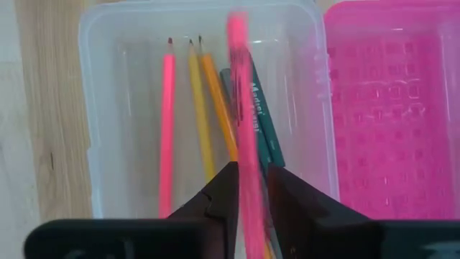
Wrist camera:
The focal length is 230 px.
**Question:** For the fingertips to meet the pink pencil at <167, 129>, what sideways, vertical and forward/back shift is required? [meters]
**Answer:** 0.051 meters left, 0.004 meters up and 0.044 meters forward, relative to the hand.

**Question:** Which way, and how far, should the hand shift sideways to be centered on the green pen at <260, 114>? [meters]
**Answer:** About 0.009 meters right.

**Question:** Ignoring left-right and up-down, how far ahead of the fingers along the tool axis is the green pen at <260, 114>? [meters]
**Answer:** About 0.051 meters along the axis.

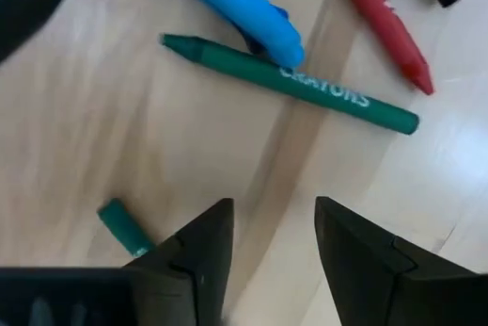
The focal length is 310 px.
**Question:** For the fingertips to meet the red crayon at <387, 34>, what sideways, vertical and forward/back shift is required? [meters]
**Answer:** 0.034 meters right, 0.060 meters up and 0.008 meters forward, relative to the hand.

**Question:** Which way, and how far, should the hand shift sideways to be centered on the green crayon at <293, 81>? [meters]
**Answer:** About 0.004 meters right.

